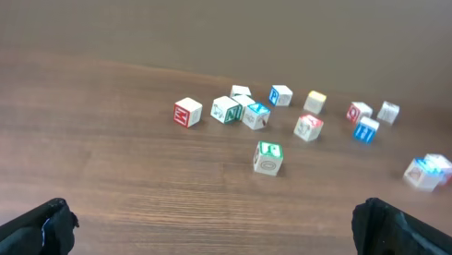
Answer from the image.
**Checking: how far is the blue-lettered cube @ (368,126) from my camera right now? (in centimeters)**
about 49.9cm

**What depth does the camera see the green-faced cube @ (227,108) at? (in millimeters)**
about 462mm

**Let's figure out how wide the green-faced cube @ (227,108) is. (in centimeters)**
about 4.5cm

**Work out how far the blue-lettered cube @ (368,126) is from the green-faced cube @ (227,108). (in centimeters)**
about 24.2cm

